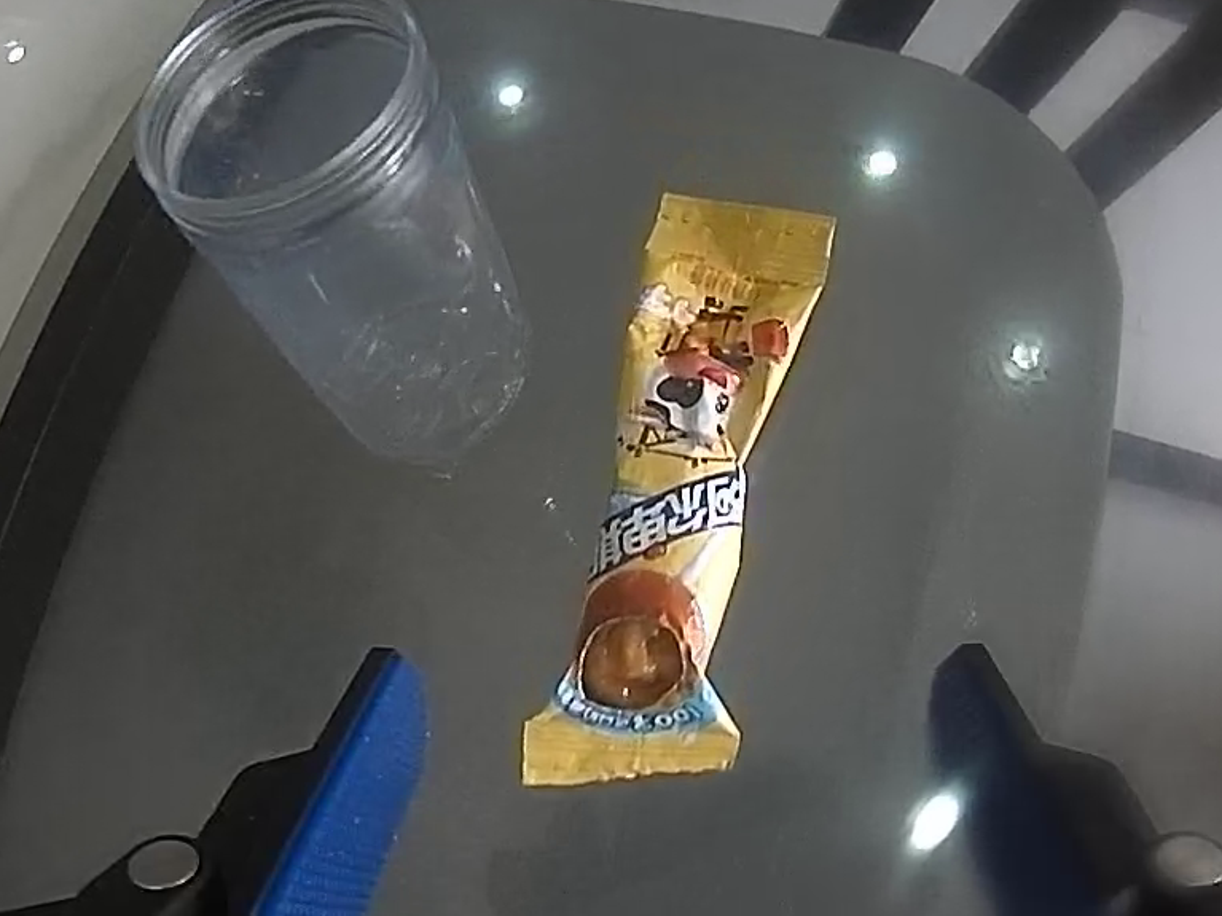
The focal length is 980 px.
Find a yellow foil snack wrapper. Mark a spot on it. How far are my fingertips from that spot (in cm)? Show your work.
Where the fingertips would meet: pixel (672, 688), depth ~ 13.1 cm
Yellow foil snack wrapper: pixel (730, 287), depth ~ 20.9 cm
Ahead = object depth - fingertip depth = 20.9 - 13.1 = 7.8 cm
Right of the fingertips ~ 1.2 cm
Down from the fingertips ~ -6.6 cm
Straight-line distance = sqrt(ahead**2 + right**2 + down**2) = sqrt(7.8**2 + 1.2**2 + (-6.6)**2) = 10.3 cm
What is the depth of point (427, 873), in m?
0.216
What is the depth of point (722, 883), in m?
0.214
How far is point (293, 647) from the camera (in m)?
0.237
